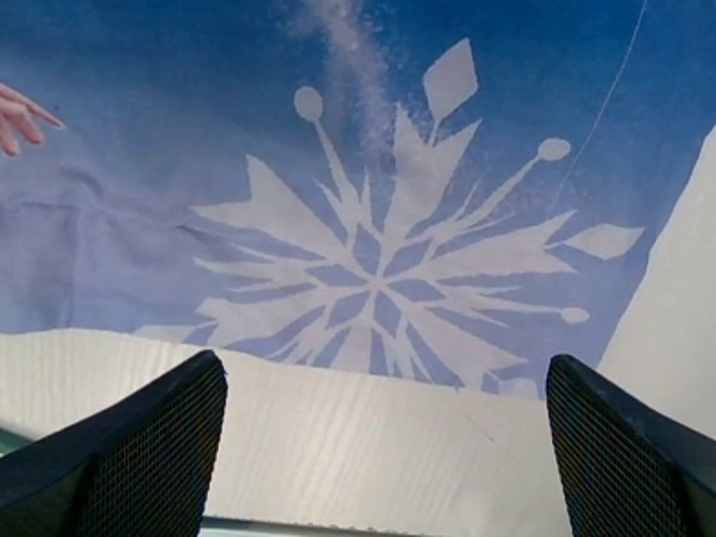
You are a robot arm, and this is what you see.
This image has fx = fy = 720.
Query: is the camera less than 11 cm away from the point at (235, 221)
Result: no
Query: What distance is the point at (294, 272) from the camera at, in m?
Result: 0.247 m
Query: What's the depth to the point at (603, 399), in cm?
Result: 11.1 cm
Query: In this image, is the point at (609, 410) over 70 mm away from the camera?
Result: yes
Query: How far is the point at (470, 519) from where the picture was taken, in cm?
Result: 33.4 cm
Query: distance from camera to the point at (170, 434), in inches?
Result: 4.5 in
